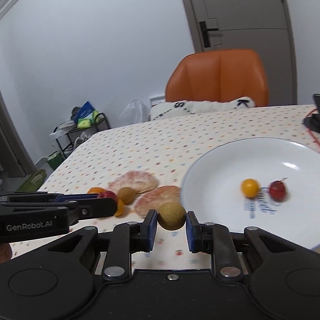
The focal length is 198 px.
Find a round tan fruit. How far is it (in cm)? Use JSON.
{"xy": [172, 216], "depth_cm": 13.4}
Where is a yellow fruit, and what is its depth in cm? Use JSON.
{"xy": [250, 188], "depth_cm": 23.0}
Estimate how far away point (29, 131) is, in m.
2.184
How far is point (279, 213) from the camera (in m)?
0.206
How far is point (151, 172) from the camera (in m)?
0.352
